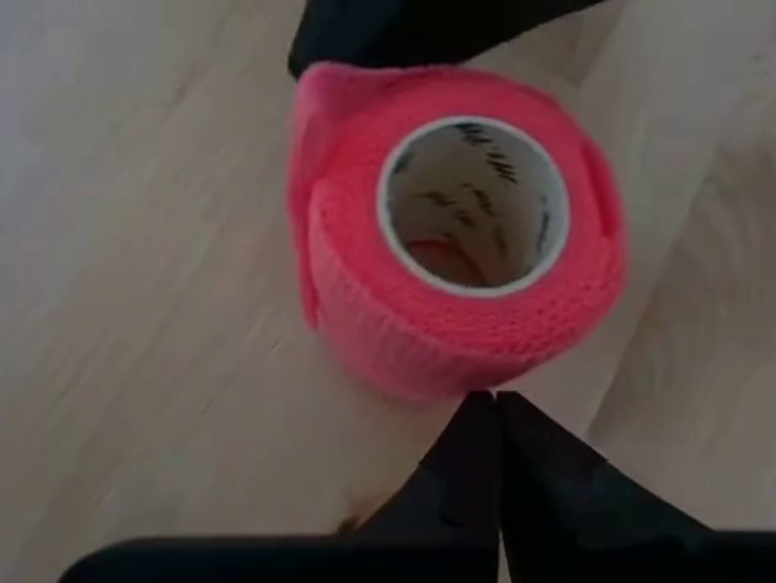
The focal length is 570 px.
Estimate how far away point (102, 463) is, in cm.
11.8
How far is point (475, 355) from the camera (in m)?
0.081
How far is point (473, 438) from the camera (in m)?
0.082
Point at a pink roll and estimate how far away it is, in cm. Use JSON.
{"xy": [456, 208], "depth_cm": 10.9}
